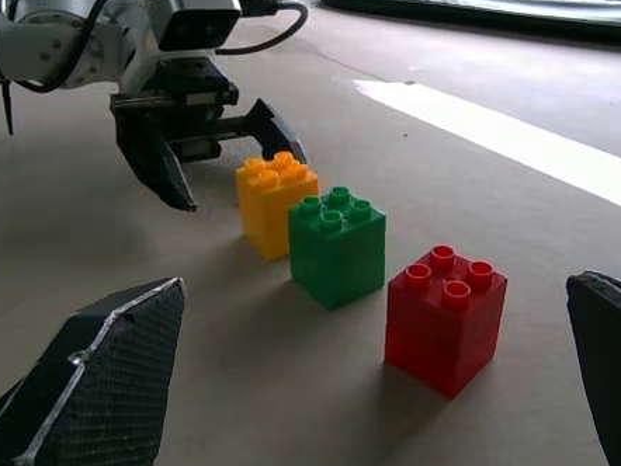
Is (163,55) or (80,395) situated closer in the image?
(80,395)

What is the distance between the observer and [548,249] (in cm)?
26.9

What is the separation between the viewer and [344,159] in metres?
0.365

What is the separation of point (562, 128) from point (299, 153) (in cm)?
20.6

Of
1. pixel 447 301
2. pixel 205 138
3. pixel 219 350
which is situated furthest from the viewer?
pixel 205 138

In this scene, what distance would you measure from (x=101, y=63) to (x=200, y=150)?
0.307ft

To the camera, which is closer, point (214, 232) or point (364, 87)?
point (214, 232)

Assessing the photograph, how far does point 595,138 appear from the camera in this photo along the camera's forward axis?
382mm

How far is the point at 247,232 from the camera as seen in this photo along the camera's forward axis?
0.288 meters

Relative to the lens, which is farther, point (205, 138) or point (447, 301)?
point (205, 138)

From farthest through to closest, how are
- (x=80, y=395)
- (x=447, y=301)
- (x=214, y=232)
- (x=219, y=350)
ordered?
(x=214, y=232)
(x=219, y=350)
(x=447, y=301)
(x=80, y=395)

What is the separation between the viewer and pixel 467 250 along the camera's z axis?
0.272 metres

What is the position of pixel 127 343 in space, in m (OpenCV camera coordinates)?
(-0.025, 0.015, 0.078)

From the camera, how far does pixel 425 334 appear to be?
7.54 inches

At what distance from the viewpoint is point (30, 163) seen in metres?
0.366

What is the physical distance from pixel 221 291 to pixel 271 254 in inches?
1.29

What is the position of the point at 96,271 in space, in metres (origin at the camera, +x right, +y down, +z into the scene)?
(-0.103, 0.018, 0.269)

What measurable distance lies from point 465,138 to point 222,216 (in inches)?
7.37

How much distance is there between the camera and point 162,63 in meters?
0.322

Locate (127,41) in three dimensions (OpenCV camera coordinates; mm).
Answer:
(-116, -121, 352)

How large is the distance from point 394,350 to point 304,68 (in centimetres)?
39.5

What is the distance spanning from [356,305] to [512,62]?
0.417m

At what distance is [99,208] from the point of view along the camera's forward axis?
318mm
